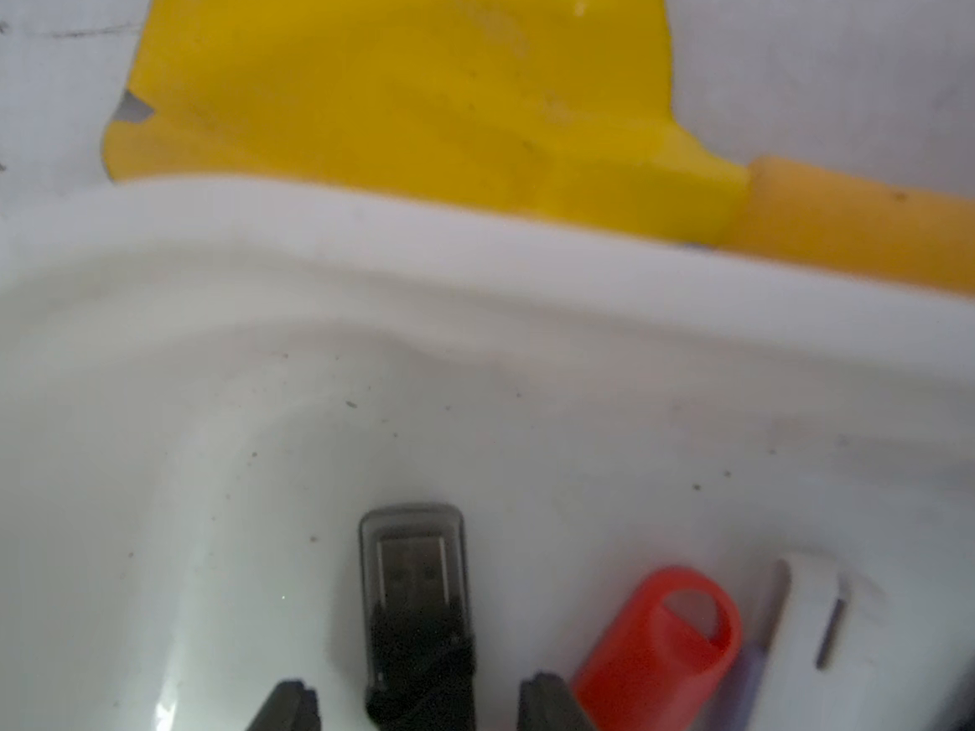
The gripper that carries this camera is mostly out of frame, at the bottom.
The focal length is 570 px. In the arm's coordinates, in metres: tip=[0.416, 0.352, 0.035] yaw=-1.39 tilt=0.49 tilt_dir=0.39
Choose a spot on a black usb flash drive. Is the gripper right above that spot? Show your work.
Black usb flash drive: pixel (420, 635)
Where the gripper would land: (419, 698)
Error right in the image: about 0.000 m
Error up in the image: about 0.010 m
Image right, in the arm's axes = (cos(yaw), sin(yaw)) = (cos(-1.39), sin(-1.39)) = (0.180, -0.984)
Image up, in the arm's axes = (-sin(yaw), cos(yaw)) = (0.984, 0.180)
Move = error right * image right + error up * image up = 0.000 * (0.180, -0.984) + 0.010 * (0.984, 0.180) = (0.010, 0.002) m
New position = tip + move = (0.416, 0.352) + (0.010, 0.002) = (0.426, 0.354) m
Length of the move = sqrt(0.010^2 + 0.002^2) = 0.010 m
Lined up (within 0.02 m)? 0.010 < 0.02, so yes
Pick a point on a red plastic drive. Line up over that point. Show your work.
Red plastic drive: pixel (656, 651)
Where the gripper would land: (419, 698)
Error right in the image: about 0.039 m
Error up in the image: about 0.010 m
Image right, in the arm's axes = (cos(yaw), sin(yaw)) = (cos(-1.39), sin(-1.39)) = (0.180, -0.984)
Image up, in the arm's axes = (-sin(yaw), cos(yaw)) = (0.984, 0.180)
Move = error right * image right + error up * image up = 0.039 * (0.180, -0.984) + 0.010 * (0.984, 0.180) = (0.017, -0.037) m
New position = tip + move = (0.416, 0.352) + (0.017, -0.037) = (0.433, 0.315) m
Length of the move = sqrt(0.017^2 + (-0.037)^2) = 0.041 m
Lined up before the move (within 0.02 m)? 0.041 >= 0.02, so no
